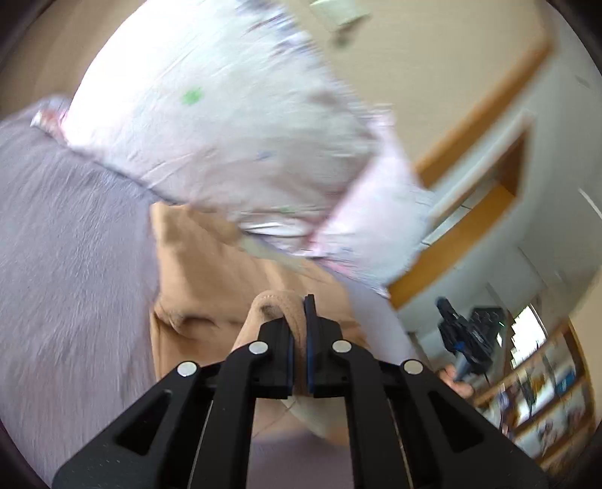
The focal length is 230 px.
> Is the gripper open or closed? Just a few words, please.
Nearly closed, pinching tan fabric
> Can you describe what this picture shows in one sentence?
A black gripper reaches over a bed with a grayish-purple sheet, touching a tan piece of fabric that lies in front of pale patterned pillows.
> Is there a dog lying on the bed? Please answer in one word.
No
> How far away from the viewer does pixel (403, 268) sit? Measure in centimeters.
~71.4 centimetres
